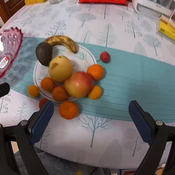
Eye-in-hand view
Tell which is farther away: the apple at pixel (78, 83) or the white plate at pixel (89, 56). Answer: The white plate
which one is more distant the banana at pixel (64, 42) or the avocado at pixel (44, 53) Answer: The banana
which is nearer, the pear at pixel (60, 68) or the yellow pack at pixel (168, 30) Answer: The pear
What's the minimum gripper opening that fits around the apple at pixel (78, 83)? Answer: 6.9 centimetres
